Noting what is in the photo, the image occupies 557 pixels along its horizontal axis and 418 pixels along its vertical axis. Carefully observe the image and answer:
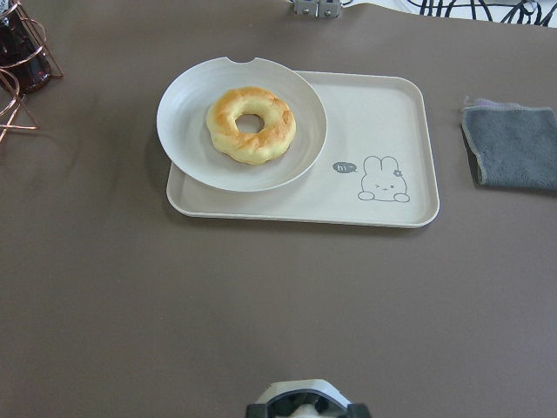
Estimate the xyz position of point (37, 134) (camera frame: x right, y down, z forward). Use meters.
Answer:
(-0.296, -0.094, 0.496)

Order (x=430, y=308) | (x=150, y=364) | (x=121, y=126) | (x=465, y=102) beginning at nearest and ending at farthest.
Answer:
(x=150, y=364) → (x=430, y=308) → (x=121, y=126) → (x=465, y=102)

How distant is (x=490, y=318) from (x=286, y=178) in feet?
0.84

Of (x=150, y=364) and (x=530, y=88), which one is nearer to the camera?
(x=150, y=364)

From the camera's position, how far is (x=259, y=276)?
422 millimetres

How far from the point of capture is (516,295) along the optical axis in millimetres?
422

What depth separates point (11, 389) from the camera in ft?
1.20

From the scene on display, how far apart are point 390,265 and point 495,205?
0.15m

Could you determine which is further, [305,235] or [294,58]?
[294,58]

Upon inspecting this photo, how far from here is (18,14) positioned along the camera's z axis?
1.477 feet

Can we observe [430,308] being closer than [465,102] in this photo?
Yes

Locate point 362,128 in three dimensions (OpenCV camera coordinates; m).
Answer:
(0.106, -0.105, 0.514)

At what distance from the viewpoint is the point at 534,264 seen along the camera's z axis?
439mm

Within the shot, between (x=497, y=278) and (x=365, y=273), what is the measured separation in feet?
0.46

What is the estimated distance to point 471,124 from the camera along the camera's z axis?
516 mm

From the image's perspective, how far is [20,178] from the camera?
466 millimetres

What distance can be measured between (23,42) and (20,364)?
0.36 m

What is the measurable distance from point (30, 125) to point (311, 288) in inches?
15.68

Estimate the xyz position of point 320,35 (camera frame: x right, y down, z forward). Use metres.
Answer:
(0.061, -0.257, 0.592)

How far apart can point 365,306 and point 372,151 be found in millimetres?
195

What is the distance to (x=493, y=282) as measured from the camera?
428 millimetres

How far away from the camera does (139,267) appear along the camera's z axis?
422 mm

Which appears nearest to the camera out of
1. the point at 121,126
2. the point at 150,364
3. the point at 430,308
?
the point at 150,364
